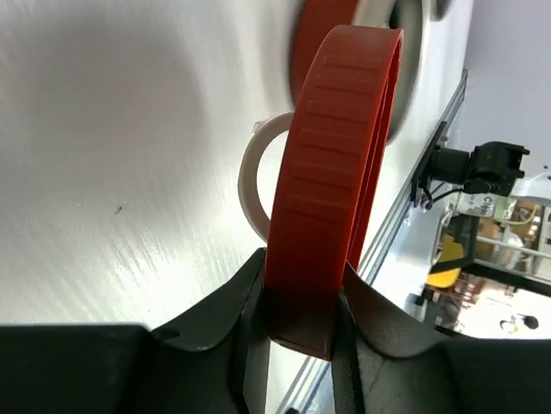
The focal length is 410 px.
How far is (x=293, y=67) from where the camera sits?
9.91 inches

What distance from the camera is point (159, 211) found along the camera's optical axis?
190 mm

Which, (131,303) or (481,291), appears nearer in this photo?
(131,303)

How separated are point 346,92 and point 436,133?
73.4 cm

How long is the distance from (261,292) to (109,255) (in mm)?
92

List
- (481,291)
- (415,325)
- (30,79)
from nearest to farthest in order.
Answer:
(415,325), (30,79), (481,291)

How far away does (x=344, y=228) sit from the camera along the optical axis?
0.096 m

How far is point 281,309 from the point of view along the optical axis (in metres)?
0.108

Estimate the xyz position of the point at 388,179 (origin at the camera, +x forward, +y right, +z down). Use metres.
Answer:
(0.537, 0.151, -0.037)

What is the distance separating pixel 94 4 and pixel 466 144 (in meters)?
1.032

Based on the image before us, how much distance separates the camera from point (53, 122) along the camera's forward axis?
137mm

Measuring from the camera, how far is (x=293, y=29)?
0.248 m

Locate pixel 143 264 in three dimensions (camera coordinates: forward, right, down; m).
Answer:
(0.190, -0.060, 0.027)

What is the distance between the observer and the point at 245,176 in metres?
0.142

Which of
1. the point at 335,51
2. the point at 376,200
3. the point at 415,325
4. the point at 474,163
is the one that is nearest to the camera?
the point at 415,325

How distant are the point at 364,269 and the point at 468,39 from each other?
24.21 inches

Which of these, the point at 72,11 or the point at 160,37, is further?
the point at 160,37

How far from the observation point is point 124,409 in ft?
0.124

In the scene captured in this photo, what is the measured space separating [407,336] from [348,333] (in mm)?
12

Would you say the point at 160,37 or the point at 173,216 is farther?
the point at 173,216

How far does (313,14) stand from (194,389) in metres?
0.232

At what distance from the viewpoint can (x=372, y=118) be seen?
0.314 feet

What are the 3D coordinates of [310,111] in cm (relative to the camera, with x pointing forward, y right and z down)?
(9.8, 0.9, -2.3)
